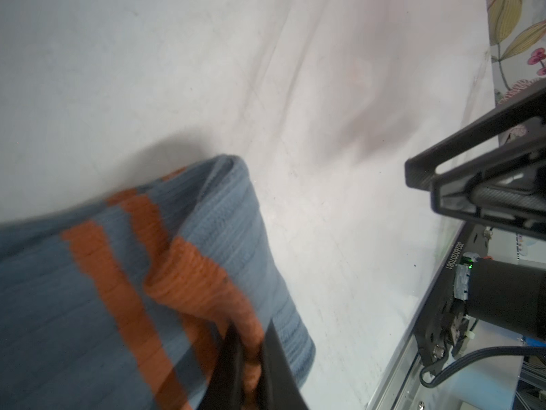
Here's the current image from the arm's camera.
estimated depth of the folded-over socks at (x=33, y=301)	63 mm
depth reading for point (x=245, y=311)	78 mm
more distant: point (x=60, y=91) or point (x=290, y=313)	Point (x=290, y=313)
